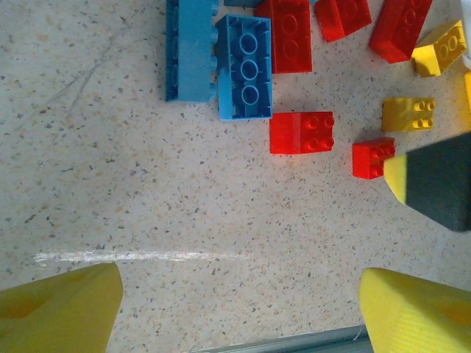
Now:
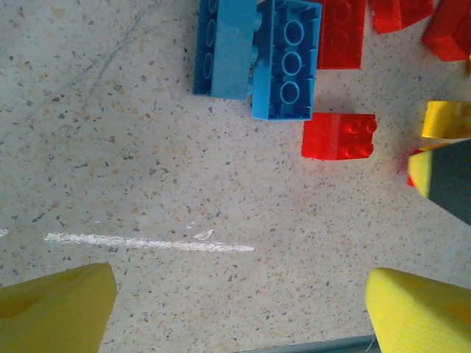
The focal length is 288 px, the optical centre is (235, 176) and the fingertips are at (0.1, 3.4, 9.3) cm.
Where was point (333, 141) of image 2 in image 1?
[297, 137]
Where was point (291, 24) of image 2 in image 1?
[245, 37]
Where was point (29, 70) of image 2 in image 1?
[19, 87]
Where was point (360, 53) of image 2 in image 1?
[310, 58]
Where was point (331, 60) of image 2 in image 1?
[285, 65]
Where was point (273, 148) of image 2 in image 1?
[243, 147]
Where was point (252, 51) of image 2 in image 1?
[212, 60]
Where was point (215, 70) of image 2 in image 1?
[180, 78]
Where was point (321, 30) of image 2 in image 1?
[273, 40]
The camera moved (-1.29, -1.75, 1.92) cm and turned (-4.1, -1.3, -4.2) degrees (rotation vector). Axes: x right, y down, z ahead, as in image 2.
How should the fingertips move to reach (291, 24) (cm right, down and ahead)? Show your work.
Same point in image 1: (245, 37)
Lens distortion: small
With the camera's turn undone = (245, 37) rotated by (4.1, 1.3, 4.2) degrees = (263, 12)
Disparity in x = 263 - 291 = -28 px
Pixels from centre = 263 - 235 = 28 px
Depth = (focal length * move right - pixels from centre * move ahead) / disparity = (288 * (-1.29) - 28 * 1.92) / (-28) = (-371.52 - 53.76) / (-28) = -425.28 / (-28) = 15.2 cm
Right of the camera = (x - centre x) * depth / focal length = (291 - 235) * 15.2 / 288 = 3.0 cm
Down from the camera = (y - centre y) * depth / focal length = (24 - 176) * 15.2 / 288 = -8.0 cm
From the fingertips = (right, down, depth) - fingertips = (3.0, -8.0, 15.2) - (0.1, 3.4, 9.3) = (2.9, -11.4, 5.9) cm
Would the fingertips close on that exact spot? no
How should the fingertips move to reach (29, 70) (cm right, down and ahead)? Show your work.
Same point in image 1: (19, 87)
Lens distortion: small
With the camera's turn undone = (19, 87) rotated by (4.1, 1.3, 4.2) degrees = (31, 50)
Disparity in y = 50 - 70 = -20 px
Pixels from centre = 50 - 176 = -126 px
Depth = (focal length * move down - pixels from centre * move ahead) / disparity = (288 * (-1.75) - (-126) * 1.92) / (-20) = (-504 - (-241.92)) / (-20) = -262.08 / (-20) = 13.1 cm
Right of the camera ~ -9.5 cm
Down from the camera ~ -4.9 cm
From the fingertips = (right, down, depth) - fingertips = (-9.5, -4.9, 13.1) - (0.1, 3.4, 9.3) = (-9.6, -8.3, 3.8) cm
Would the fingertips close on that exact spot? no
